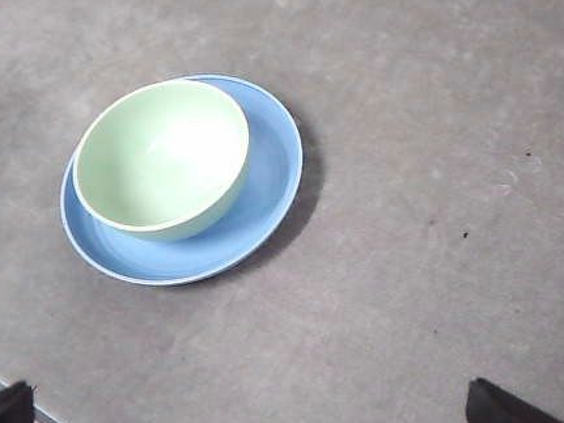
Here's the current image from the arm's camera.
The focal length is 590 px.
1. what sideways move puts the gripper in line with the green bowl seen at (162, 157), in inches?
2.8 in left
2. Robot, how far forward along the approach axis is the green bowl from your fingertips, in inches?
about 15.0 in
3. What's the remaining forward stroke to the blue plate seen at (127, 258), in inches?
about 12.8 in
4. what's the side-to-side gap from the fingers to the blue plate
(Unit: inches)
3.8 in left
